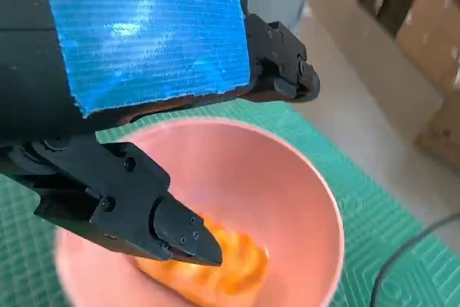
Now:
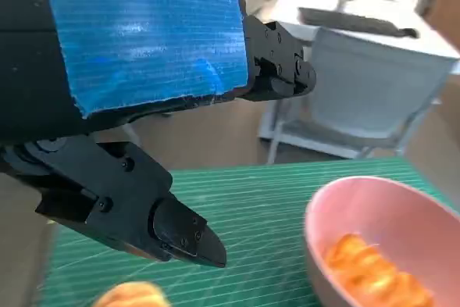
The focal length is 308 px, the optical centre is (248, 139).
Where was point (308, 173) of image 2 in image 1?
[144, 126]
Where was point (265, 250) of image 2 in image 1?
hidden
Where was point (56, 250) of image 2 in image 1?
out of view
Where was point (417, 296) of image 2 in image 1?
[251, 261]
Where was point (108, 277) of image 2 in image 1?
out of view
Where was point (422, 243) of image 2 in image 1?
[266, 186]
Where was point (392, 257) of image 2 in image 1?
[238, 209]
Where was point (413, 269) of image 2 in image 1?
[261, 218]
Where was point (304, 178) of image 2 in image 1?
hidden
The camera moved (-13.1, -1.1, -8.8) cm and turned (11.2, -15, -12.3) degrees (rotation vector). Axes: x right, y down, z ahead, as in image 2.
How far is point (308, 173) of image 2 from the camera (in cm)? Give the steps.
Same point in image 1: (144, 126)
Lens distortion: small
With the camera's turn undone = (144, 126) rotated by (-11.2, 15, 12.3) degrees = (226, 173)
Disparity in x = 226 − 308 = -82 px
Pixels from centre = 226 − 248 = -22 px
Depth = (focal length × move right − pixels from centre × move ahead) ÷ disparity = (308 × (-13.1) − (-22) × (-8.8)) ÷ (-82) = (-4034.8 − 193.6) ÷ (-82) = -4228.4 ÷ (-82) = 51.6 cm
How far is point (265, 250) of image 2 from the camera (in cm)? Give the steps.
Same point in image 1: hidden, so can't triangulate
Depth ≈ 37.4 cm
